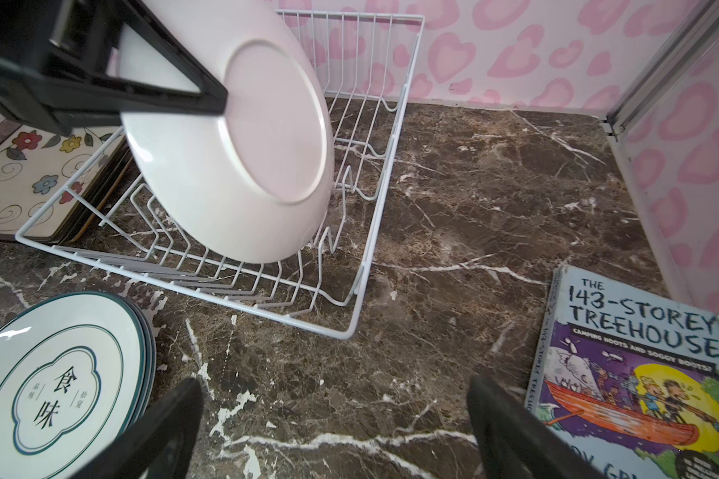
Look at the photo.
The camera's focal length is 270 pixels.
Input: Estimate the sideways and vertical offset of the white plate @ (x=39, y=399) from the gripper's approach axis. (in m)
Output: It's 0.297 metres to the left and 0.179 metres down.
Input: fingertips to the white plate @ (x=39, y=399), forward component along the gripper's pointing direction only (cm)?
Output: I'd say 12.0 centimetres.
